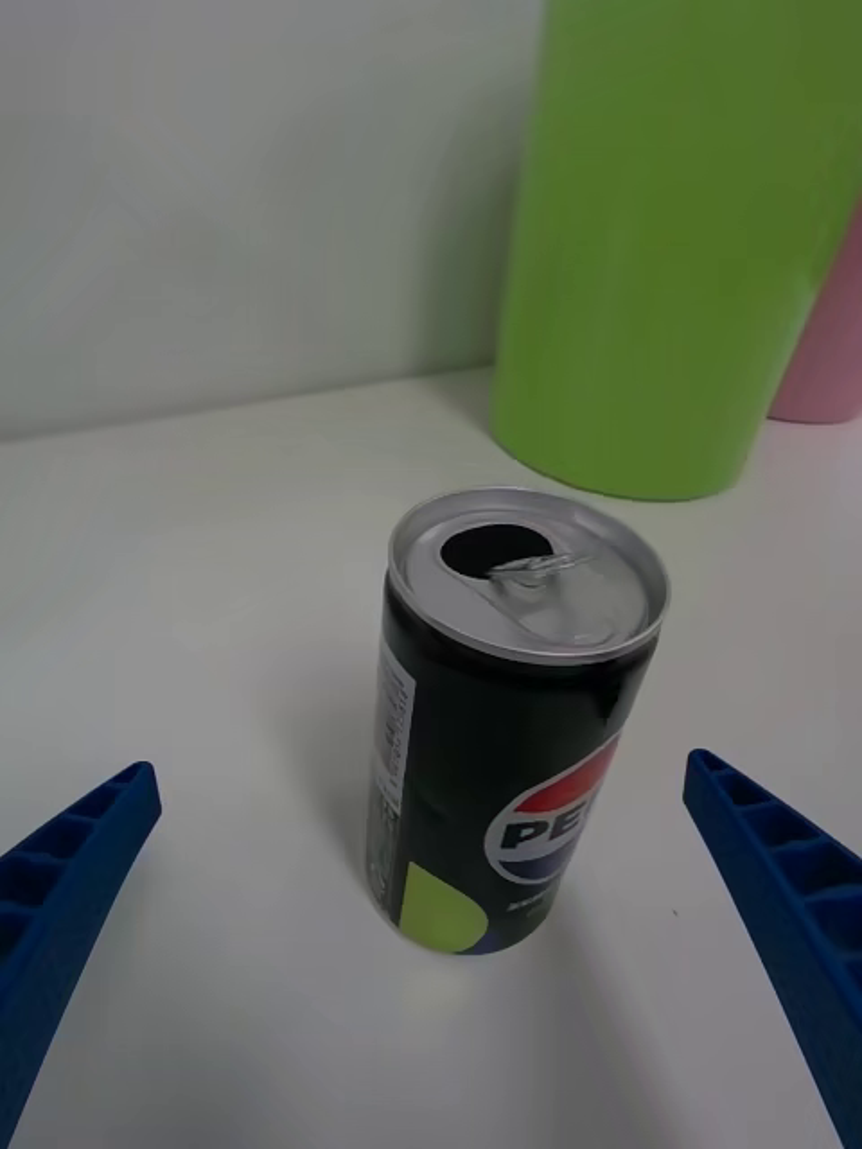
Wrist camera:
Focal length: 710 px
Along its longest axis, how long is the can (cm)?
11.1 cm
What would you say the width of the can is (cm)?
4.7 cm
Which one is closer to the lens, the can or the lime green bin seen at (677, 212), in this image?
the can
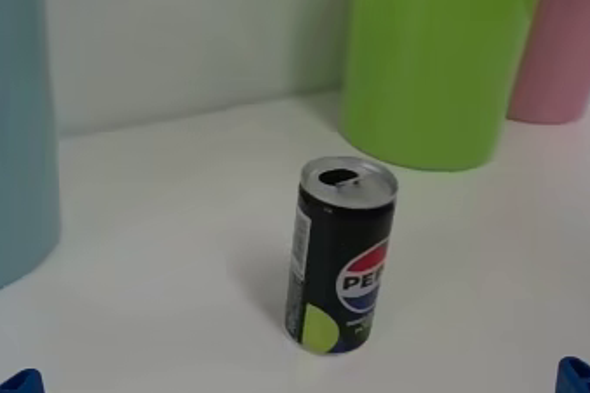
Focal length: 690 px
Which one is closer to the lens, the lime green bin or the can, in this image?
the can
